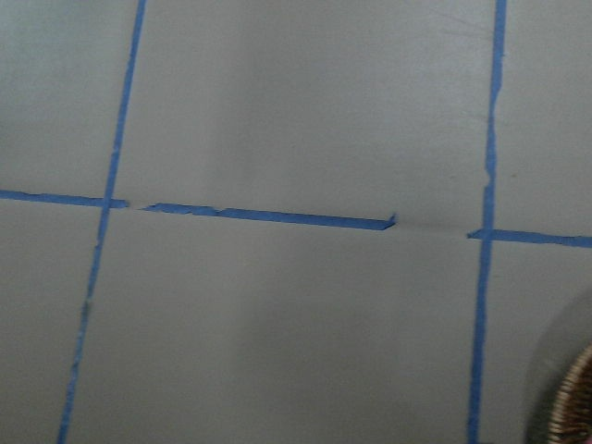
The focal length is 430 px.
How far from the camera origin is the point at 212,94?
0.472m

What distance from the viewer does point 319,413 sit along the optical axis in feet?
1.305

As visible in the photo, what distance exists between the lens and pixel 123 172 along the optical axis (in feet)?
1.562

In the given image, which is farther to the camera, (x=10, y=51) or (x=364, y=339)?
(x=10, y=51)

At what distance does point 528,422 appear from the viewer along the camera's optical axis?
365mm

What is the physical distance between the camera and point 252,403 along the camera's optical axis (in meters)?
0.410

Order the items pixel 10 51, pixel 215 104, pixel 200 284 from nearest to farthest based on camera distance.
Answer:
pixel 200 284 < pixel 215 104 < pixel 10 51

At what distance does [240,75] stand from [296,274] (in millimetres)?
226

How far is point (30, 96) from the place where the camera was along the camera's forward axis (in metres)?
0.516

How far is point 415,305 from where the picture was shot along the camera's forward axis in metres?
0.398

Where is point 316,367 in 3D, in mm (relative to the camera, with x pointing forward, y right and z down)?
(405, 19, 139)

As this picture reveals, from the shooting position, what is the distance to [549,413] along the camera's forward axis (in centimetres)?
36.3

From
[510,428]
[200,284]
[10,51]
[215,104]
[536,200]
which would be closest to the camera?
[510,428]

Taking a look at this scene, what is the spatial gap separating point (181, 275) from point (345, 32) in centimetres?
30.9

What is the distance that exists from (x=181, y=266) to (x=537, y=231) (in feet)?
1.136

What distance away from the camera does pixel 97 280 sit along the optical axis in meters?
0.460

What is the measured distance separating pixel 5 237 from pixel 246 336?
308mm

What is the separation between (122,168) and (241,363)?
0.820 ft

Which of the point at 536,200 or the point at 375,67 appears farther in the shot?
the point at 375,67

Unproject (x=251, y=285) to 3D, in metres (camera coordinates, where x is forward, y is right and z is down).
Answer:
(0.430, -0.046, 0.065)

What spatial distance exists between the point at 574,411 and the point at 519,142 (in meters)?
0.235

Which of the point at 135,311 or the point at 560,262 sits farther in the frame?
the point at 135,311

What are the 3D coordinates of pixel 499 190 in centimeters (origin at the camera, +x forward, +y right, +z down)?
(40.1, 19.0, -2.9)
